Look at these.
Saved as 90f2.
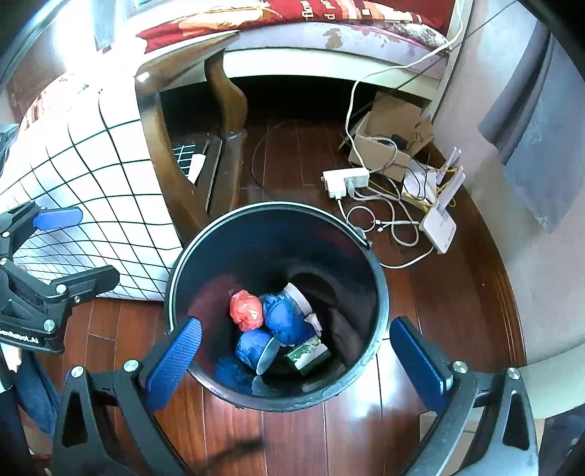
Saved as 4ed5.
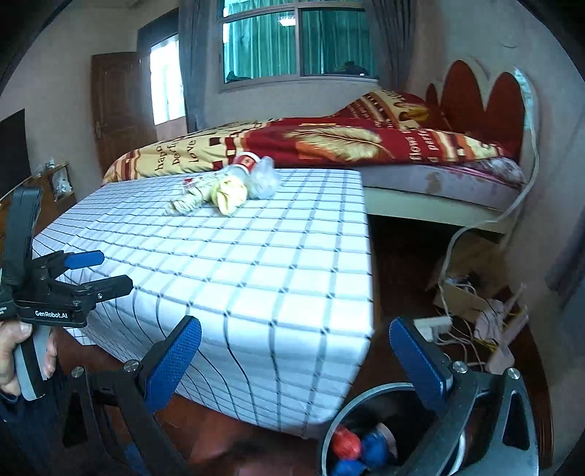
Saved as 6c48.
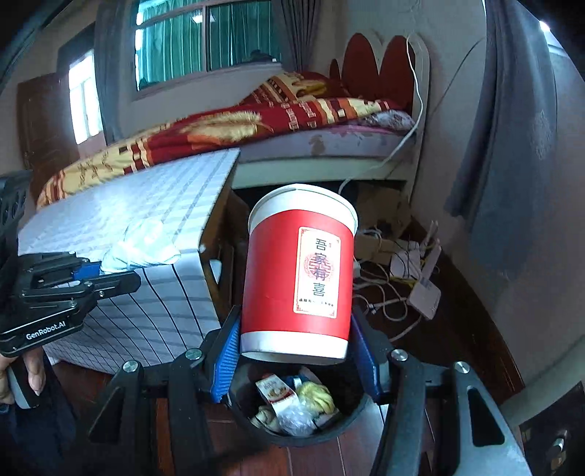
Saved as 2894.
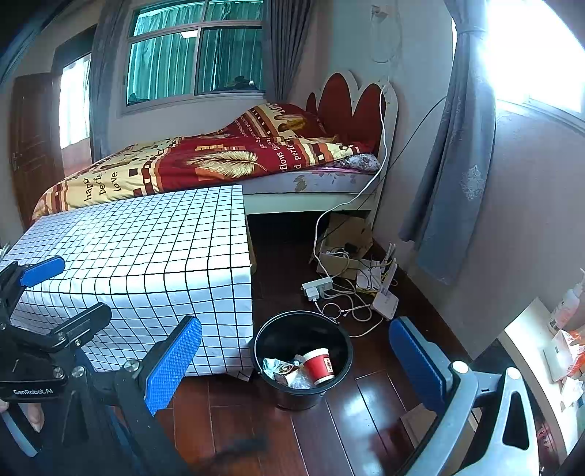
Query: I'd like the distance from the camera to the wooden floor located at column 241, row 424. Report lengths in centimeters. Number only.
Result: 50.3
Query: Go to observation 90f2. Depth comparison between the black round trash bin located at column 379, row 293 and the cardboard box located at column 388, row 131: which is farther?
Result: cardboard box
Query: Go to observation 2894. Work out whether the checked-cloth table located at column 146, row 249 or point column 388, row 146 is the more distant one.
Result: point column 388, row 146
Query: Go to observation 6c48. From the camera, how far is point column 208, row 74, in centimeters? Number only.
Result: 153.7
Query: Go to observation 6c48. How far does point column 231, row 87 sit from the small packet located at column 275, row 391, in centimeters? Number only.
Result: 229.6
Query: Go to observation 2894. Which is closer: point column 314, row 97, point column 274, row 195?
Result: point column 274, row 195
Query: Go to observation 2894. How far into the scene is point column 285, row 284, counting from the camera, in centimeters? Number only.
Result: 103.3
